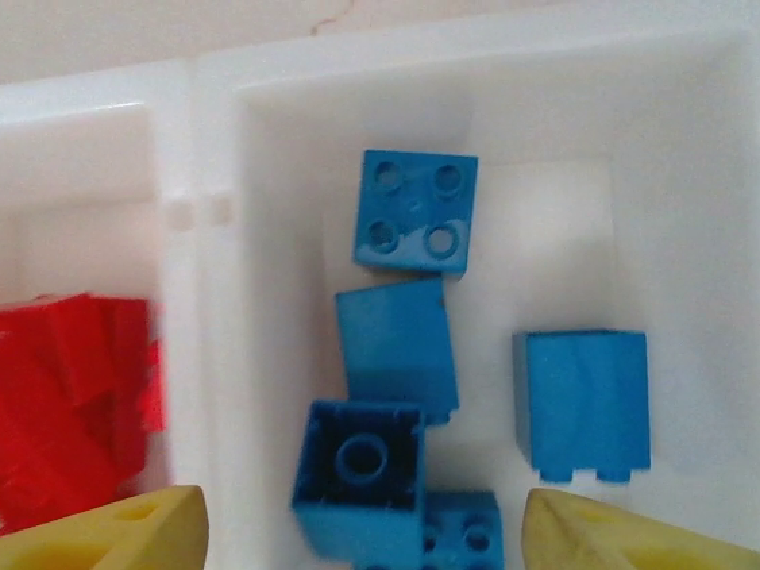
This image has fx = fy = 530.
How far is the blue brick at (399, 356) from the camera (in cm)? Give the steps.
Real size ~ 3.1 cm
Endpoints: (344, 365), (451, 349)
Size in pixels = sqrt((451 - 344)**2 + (365 - 349)**2) = 108 px
Depth = focal length * real size / size in pixels = 530 * 3.1 / 108 = 15.2 cm
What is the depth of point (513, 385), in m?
0.180
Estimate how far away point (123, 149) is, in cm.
14.6
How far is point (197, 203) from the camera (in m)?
0.117
